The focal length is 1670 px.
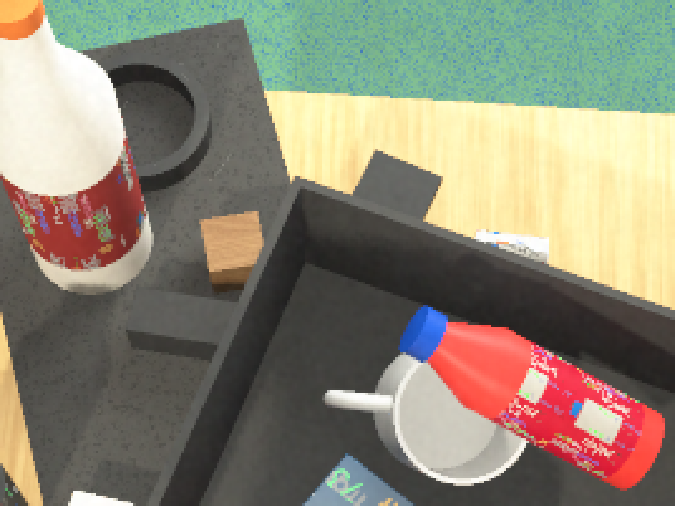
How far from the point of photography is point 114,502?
1.037 meters

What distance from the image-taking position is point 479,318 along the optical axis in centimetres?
110.3

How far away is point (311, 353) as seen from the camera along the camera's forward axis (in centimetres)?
110.5

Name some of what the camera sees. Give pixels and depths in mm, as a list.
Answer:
- bottle (537, 396): 937 mm
- mug (431, 426): 1068 mm

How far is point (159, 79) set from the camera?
1181mm

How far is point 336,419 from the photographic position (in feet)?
3.567

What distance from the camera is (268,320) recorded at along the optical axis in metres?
1.074

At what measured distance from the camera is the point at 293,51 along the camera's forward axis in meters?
2.056

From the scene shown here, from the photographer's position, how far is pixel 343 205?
40.29 inches
